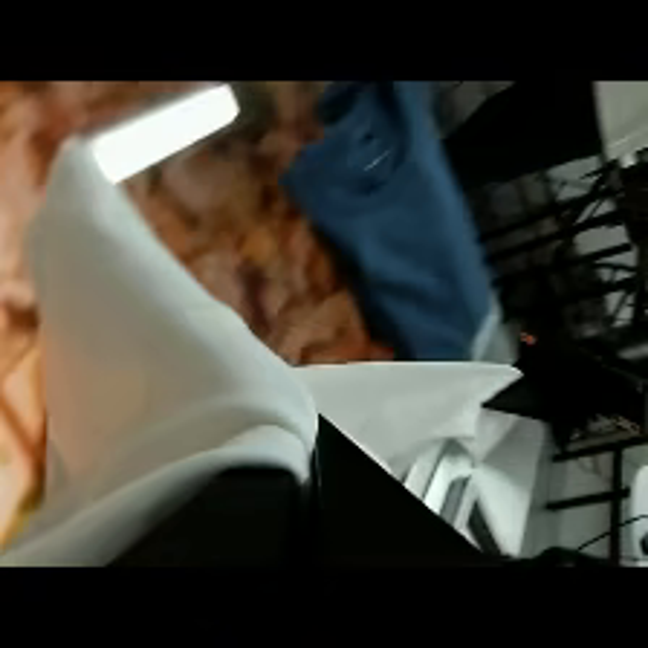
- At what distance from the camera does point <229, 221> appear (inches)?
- 25.7 in
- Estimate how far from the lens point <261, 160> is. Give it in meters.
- 0.717 m
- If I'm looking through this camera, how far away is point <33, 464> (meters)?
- 0.136 m
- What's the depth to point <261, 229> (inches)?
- 27.1 in
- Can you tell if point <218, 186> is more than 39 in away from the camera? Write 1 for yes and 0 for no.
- 0
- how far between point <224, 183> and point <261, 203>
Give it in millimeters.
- 54 mm
